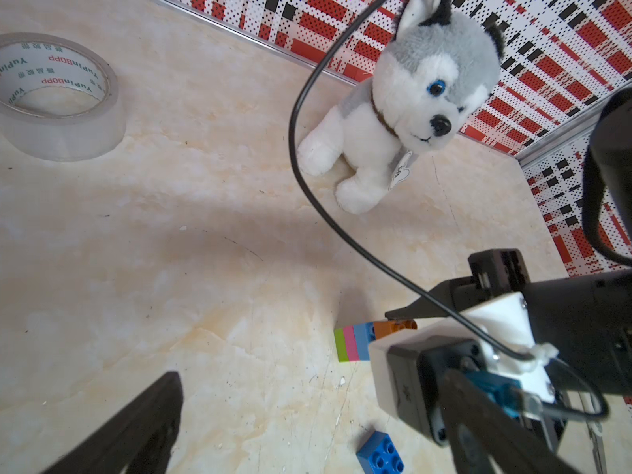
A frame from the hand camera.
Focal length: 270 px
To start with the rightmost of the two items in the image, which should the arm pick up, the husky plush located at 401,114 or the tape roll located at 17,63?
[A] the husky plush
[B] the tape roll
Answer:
[A] the husky plush
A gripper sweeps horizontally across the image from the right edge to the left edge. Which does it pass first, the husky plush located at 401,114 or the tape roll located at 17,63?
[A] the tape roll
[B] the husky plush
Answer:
[B] the husky plush
